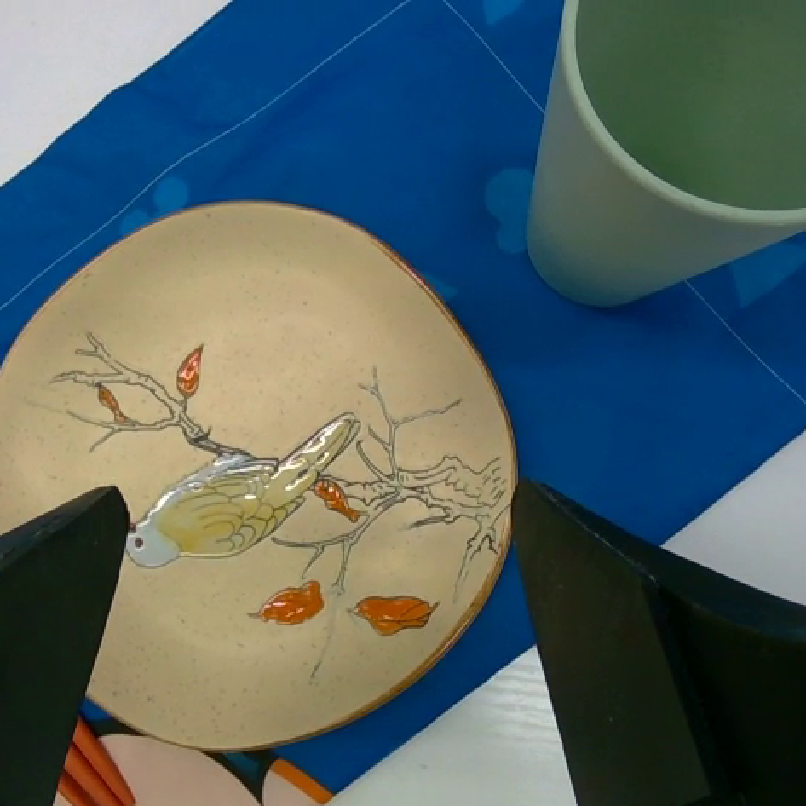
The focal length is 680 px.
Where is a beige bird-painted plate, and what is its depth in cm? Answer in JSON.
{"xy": [293, 416], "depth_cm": 26.5}
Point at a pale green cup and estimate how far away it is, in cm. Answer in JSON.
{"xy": [714, 126], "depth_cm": 22.2}
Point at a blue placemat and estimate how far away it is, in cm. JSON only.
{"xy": [389, 115], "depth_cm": 28.0}
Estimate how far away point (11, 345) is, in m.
0.282
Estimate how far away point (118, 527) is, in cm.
14.5
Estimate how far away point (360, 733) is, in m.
0.255
